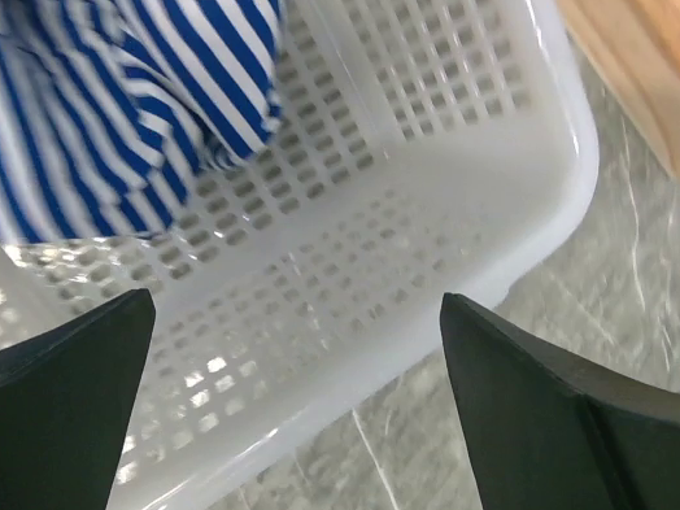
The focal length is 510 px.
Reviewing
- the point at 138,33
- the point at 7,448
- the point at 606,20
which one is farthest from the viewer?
the point at 606,20

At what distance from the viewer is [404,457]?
0.315 m

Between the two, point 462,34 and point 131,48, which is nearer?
point 131,48

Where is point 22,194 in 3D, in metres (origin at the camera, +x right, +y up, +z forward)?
(-0.099, 0.019, 0.153)

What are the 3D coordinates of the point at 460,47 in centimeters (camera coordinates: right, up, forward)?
(4.8, 8.3, 20.3)

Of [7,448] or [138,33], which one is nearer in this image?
[7,448]

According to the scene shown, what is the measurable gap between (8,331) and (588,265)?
13.19 inches

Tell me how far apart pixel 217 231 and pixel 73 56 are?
0.111 metres

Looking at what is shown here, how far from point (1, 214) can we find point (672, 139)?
0.364 metres

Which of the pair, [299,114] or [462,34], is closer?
[462,34]

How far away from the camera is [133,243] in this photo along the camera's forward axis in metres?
0.239

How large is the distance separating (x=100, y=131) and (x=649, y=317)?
370mm

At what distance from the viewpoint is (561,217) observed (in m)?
0.196

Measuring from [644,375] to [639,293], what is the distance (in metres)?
0.062

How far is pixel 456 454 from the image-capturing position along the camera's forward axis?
12.91 inches

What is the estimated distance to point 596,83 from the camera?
0.322 metres

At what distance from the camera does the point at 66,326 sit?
0.110 meters

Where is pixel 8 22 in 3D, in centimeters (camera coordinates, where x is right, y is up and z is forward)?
(-10.0, 7.0, 14.5)

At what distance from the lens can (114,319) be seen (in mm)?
120

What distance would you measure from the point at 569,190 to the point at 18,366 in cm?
18.6

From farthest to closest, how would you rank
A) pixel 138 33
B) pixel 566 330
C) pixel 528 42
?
pixel 566 330
pixel 528 42
pixel 138 33

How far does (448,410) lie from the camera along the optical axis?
321 mm

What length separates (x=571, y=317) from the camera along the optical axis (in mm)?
343
